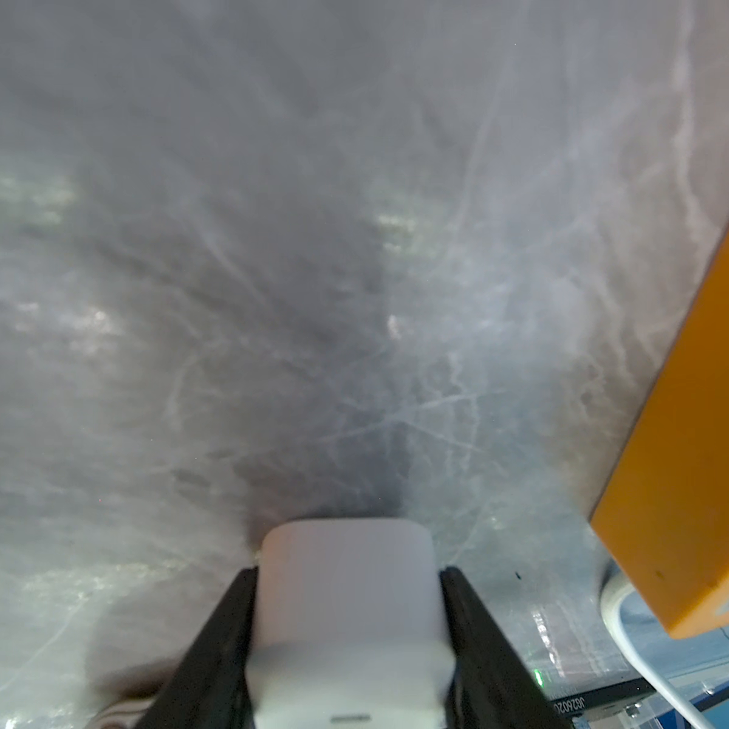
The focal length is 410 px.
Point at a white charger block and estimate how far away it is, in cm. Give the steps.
Location: (350, 659)
Endpoints: (253, 623), (446, 623)
Span in the image = 446 - 253 = 193 px
Real span ≈ 3.7 cm
Distance from the camera = focal length · real span / span in the image = 410 · 3.7 / 193 = 7.9 cm
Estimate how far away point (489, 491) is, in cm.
10.3
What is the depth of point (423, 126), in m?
0.05
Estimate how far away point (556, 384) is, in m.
0.08
